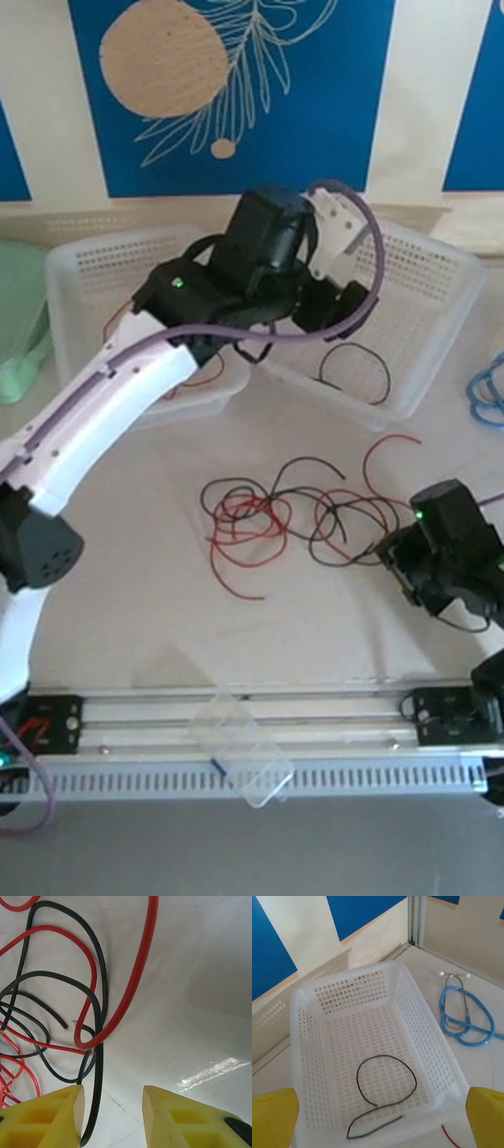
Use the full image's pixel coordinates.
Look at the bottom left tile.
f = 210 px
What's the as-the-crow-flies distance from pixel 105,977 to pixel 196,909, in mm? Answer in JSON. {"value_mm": 55}
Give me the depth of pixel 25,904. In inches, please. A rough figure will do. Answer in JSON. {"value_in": 5}
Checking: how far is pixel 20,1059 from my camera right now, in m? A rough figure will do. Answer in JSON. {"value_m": 0.21}
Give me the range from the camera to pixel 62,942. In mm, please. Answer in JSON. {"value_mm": 128}
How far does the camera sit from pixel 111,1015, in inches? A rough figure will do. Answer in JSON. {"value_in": 5}
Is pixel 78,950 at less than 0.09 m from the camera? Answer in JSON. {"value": false}
